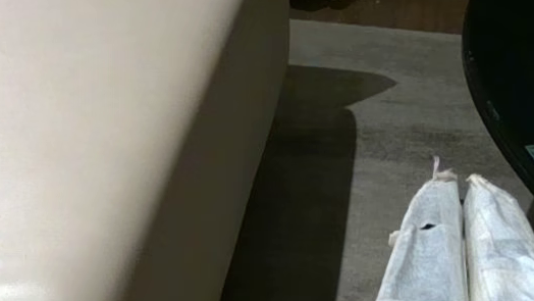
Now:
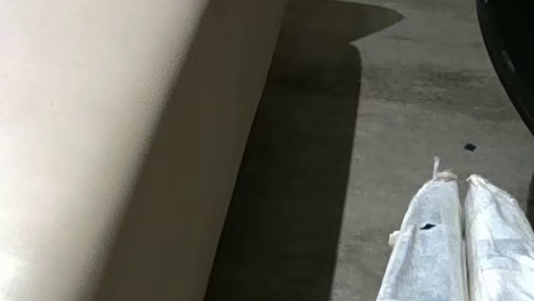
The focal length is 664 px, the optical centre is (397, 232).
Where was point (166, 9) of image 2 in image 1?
[180, 69]
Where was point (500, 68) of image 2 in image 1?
[486, 117]
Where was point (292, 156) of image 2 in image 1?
[291, 213]
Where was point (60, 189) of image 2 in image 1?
[84, 226]
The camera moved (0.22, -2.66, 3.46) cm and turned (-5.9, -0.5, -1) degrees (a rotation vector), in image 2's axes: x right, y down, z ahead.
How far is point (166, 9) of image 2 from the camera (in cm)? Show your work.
In image 1: (180, 69)
Lens distortion: small
With the camera's turn undone = (180, 69) rotated by (5.9, 0.5, 1) degrees = (183, -9)
Shift in y = -9 - 9 = -18 px
Pixels from centre = -9 - 232 = -241 px
Depth = (focal length · move down - pixels from centre · move ahead) / shift = (664 · (-2.66) - (-241) · 3.46) / (-18) = (-1766.24 - (-833.86)) / (-18) = -932.38 / (-18) = 51.8 cm
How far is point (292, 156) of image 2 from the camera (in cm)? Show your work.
In image 1: (291, 213)
Lens distortion: small
With the camera's turn undone = (291, 213) rotated by (5.9, 0.5, 1) degrees = (297, 142)
Shift in y = 142 - 156 = -14 px
Pixels from centre = 142 - 232 = -90 px
Depth = (focal length · move down - pixels from centre · move ahead) / shift = (664 · (-2.66) - (-90) · 3.46) / (-14) = (-1766.24 - (-311.4)) / (-14) = -1454.84 / (-14) = 103.9 cm
